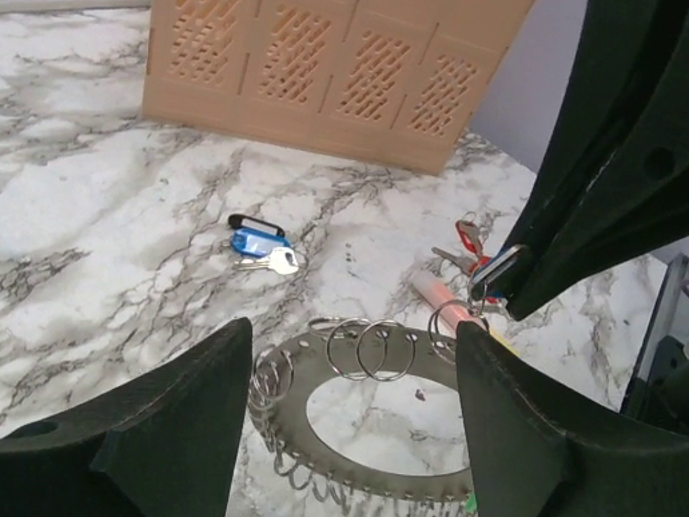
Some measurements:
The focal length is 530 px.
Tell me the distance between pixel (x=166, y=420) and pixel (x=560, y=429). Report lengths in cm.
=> 6.2
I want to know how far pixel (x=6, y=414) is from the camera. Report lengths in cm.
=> 28.3
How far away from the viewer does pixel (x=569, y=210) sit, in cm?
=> 16.5
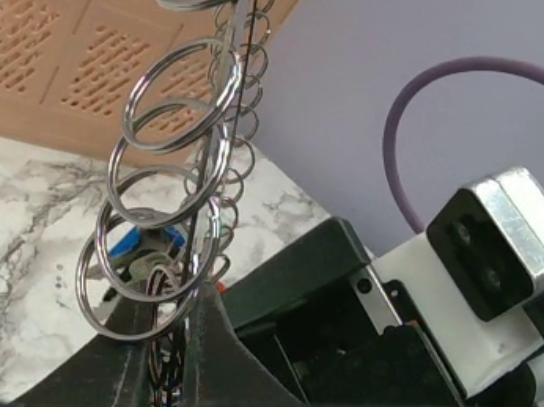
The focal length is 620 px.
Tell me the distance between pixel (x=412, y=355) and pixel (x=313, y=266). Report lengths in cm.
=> 4.6
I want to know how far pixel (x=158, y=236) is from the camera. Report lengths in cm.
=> 11.8
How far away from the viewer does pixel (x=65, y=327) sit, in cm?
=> 44.0
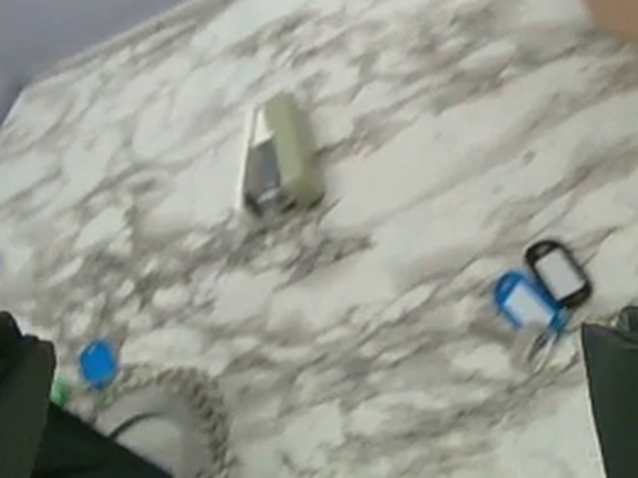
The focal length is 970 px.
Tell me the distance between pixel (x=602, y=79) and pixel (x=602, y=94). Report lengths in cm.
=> 1.2
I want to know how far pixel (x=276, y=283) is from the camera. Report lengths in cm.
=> 60.3
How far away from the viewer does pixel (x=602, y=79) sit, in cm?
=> 53.4
